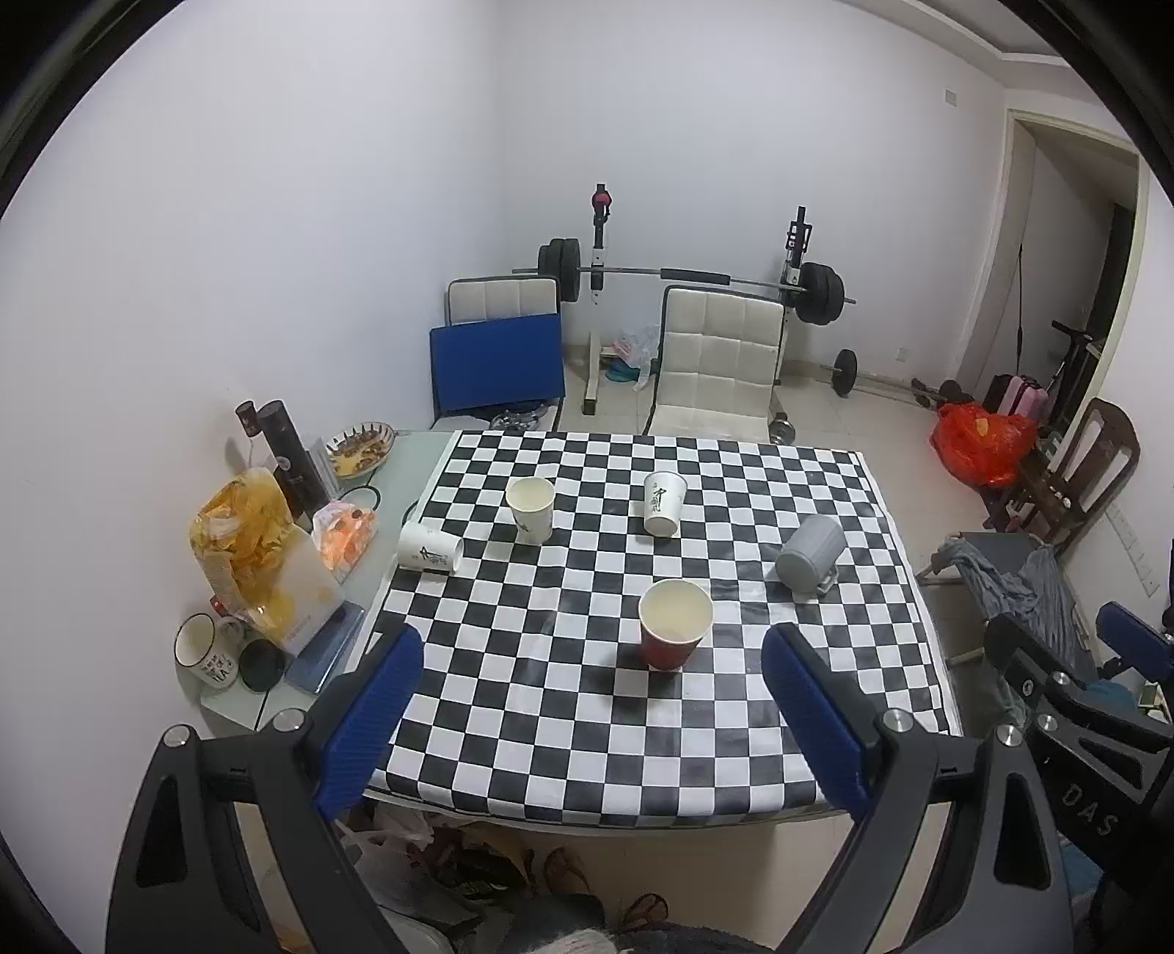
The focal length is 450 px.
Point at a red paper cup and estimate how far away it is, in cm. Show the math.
Location: (674, 621)
Edge pixels: (640, 625), (712, 625)
Apparent span = 712 - 640 = 72 px
Real span ≈ 8.3 cm
Distance = focal length · real span / apparent span = 450 · 8.3 / 72 = 51.9 cm
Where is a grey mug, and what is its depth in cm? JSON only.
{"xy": [811, 553], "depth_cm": 59.3}
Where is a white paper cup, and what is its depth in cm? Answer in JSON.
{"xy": [430, 547], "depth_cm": 63.3}
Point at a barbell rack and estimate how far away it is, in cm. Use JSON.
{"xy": [690, 275], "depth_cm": 193.3}
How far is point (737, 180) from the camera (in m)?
1.810
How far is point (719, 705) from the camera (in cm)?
51.4
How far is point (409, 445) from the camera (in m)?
0.899
